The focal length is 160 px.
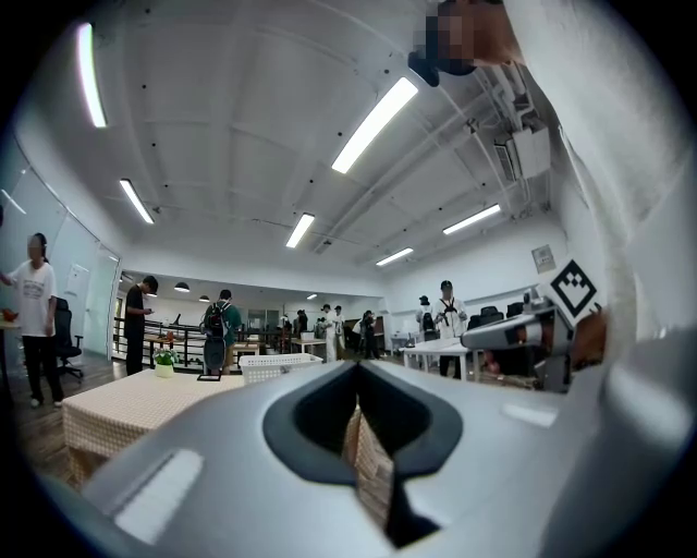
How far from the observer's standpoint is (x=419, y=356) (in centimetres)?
385.4

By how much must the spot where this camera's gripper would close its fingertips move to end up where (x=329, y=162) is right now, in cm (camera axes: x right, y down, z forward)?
(-35.0, -189.2, 219.9)

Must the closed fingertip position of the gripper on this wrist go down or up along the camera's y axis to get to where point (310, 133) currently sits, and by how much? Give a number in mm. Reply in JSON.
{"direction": "up", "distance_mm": 2080}

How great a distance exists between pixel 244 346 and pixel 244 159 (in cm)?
314.7

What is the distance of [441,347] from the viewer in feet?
5.429

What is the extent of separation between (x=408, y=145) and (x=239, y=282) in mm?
4309

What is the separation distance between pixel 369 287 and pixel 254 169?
4.557 m

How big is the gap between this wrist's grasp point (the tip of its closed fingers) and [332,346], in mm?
4220

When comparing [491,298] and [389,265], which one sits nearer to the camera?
[491,298]

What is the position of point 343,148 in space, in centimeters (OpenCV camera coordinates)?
(-7.3, -131.7, 142.5)

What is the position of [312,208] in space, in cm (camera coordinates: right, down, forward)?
(-83.5, -148.3, 333.3)

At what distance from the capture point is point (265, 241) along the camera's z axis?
4.017 metres

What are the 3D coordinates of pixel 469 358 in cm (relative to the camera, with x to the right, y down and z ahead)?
(215.1, 145.9, 240.7)

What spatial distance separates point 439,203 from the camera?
297.8 cm

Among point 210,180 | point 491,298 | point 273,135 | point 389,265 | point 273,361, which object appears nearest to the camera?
point 273,361

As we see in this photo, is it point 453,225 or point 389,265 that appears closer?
point 453,225

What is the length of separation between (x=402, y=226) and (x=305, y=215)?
239.1 cm

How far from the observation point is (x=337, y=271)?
5.030 m

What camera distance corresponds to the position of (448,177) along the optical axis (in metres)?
2.366

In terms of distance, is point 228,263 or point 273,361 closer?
point 273,361

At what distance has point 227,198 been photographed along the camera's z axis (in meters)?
2.788

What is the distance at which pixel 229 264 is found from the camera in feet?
11.095

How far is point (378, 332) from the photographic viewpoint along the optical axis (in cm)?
548.6

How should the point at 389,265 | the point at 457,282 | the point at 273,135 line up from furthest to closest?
the point at 389,265 > the point at 457,282 > the point at 273,135

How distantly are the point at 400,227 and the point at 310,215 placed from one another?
2.306m

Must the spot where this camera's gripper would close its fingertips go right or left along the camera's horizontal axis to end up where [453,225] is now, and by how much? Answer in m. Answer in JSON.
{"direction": "right", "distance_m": 1.979}

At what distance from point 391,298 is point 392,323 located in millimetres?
859
